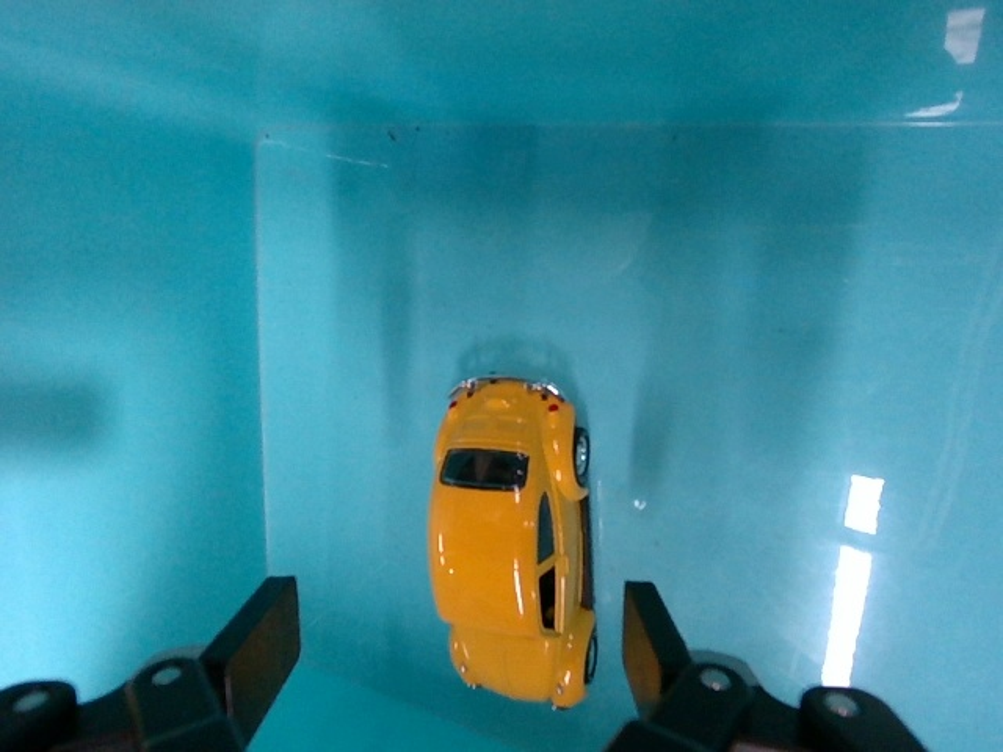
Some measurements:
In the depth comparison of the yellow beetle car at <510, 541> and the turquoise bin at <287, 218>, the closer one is the yellow beetle car.
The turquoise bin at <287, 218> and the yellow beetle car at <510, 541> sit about 0.141m from each other.
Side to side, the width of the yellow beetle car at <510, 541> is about 0.051m.
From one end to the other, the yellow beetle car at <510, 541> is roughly 0.099m.
